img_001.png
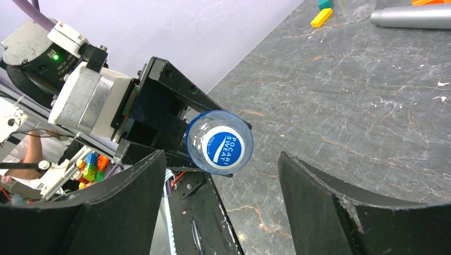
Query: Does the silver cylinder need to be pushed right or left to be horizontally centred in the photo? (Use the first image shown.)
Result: left
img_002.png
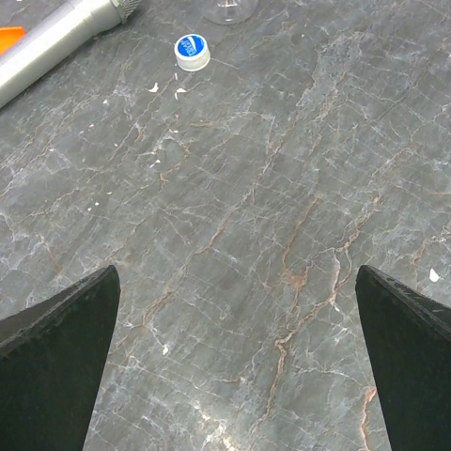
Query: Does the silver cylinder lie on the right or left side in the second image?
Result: left
